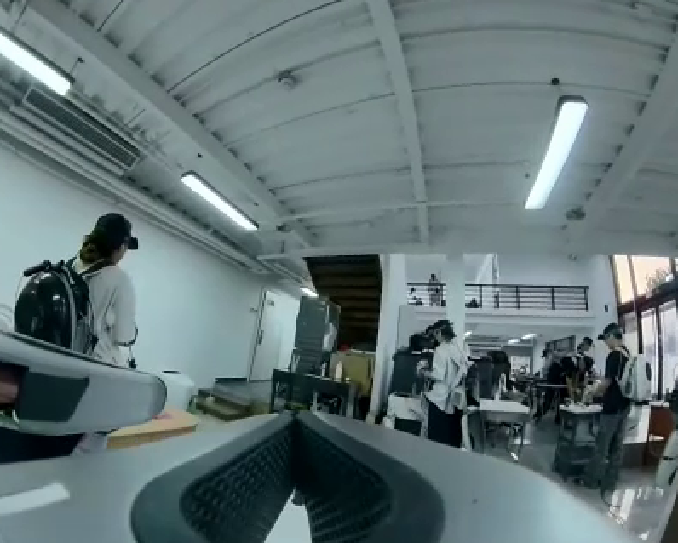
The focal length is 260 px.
what's the real distance the surface at (x=496, y=438) to the surface at (x=271, y=126)
Measure in m. Tell me briefly.
=> Roughly 3.99 m.
what's the real distance the surface at (x=154, y=302) to the surface at (x=416, y=208)
Measure in m. Tell me briefly.
=> Roughly 3.52 m.
what's the real distance the surface at (x=419, y=182) to the surface at (x=74, y=177)
Measure in m. Tell me briefly.
=> Roughly 3.53 m.
The surface at (x=281, y=356) is how far from the camera in m? Tell me briefly.
=> It's 5.25 m away.
